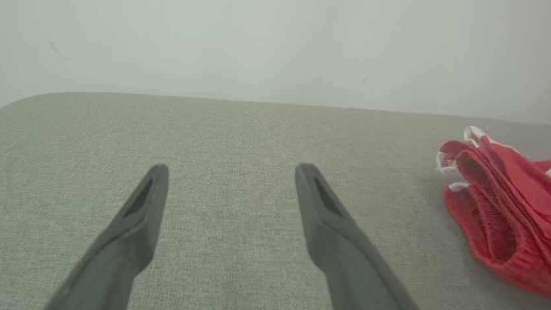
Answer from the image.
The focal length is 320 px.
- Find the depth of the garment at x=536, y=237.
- 21.4 centimeters
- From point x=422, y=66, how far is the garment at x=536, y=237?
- 50.8 centimeters
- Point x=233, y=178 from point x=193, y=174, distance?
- 3.7 centimeters
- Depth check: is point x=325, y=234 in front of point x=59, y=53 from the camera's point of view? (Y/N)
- Y
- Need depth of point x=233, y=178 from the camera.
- 28.6 centimeters
